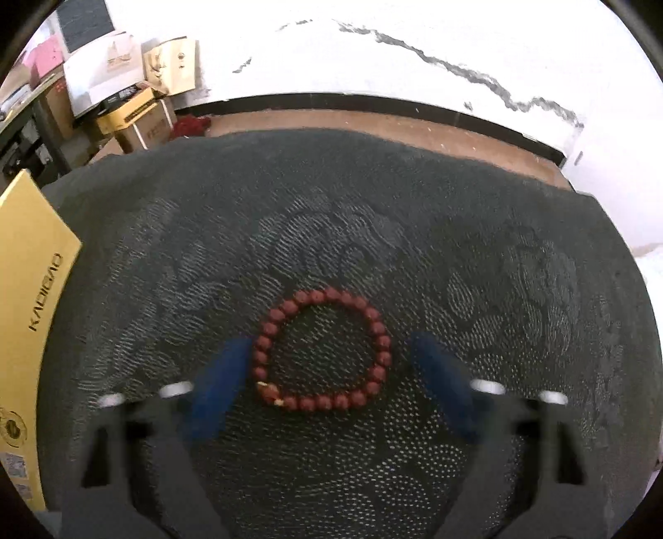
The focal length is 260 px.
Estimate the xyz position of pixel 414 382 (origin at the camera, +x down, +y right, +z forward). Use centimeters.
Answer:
(5.1, 3.8, 10.6)

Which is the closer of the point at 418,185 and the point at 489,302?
the point at 489,302

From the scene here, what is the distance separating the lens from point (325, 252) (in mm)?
143

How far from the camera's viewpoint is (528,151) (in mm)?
1077

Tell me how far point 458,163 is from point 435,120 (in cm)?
124.3

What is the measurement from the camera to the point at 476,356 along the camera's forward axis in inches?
4.35

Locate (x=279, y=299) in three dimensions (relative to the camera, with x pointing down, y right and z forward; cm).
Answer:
(1.4, -2.8, 12.9)

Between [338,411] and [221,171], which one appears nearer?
[338,411]

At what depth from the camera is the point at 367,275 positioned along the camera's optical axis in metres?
0.14

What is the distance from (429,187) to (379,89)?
1235 millimetres

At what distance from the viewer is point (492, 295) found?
0.420ft

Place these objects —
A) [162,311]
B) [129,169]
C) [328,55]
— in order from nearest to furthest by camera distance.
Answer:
[162,311]
[129,169]
[328,55]

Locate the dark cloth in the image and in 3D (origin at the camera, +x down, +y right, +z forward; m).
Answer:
(456, 249), at (-0.014, 0.077, 0.145)

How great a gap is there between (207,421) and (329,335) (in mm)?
69

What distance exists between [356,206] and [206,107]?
1.59 metres

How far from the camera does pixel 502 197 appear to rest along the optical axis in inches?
6.86

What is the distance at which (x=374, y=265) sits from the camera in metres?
0.14

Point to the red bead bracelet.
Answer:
[323, 350]

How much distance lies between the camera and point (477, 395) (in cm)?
6.8
